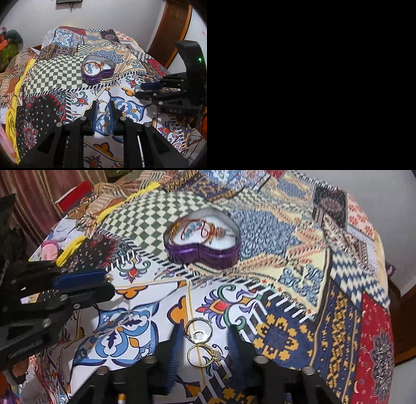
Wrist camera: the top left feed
1. Quick check: how far is the purple heart-shaped tin at pixel (90, 78) from point (125, 85), in inches? A rough figure will do. Don't use digits.
Four inches.
2. Which is at a greater distance from the camera, the patchwork bedspread at pixel (51, 72) or point (94, 56)?
Point (94, 56).
3. How far away does the purple heart-shaped tin at pixel (90, 78) sit from the point where this was shot, in inches? A rough figure will do. Don't use digits.
Eight inches.
